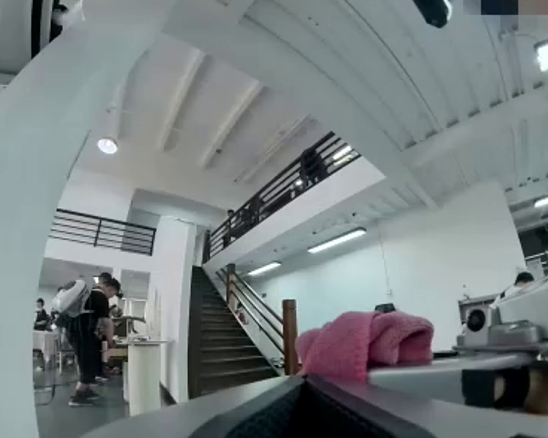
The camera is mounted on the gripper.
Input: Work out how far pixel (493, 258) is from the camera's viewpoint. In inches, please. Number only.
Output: 74.8
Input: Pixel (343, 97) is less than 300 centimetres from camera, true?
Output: yes
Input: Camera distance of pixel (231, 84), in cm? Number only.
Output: 508.8
